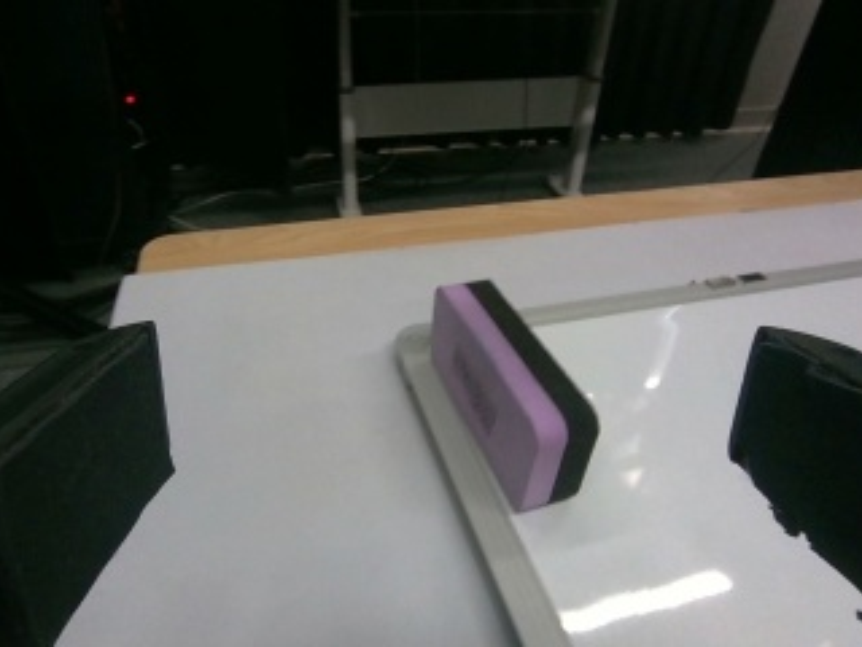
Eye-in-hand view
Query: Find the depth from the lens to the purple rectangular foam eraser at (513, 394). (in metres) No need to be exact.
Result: That's 0.23 m.
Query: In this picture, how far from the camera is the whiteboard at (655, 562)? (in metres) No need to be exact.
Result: Its depth is about 0.23 m.
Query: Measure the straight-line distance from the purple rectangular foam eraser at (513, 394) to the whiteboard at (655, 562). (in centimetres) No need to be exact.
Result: 9 cm or so.
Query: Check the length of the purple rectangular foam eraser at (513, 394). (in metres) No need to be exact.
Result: 0.11 m.
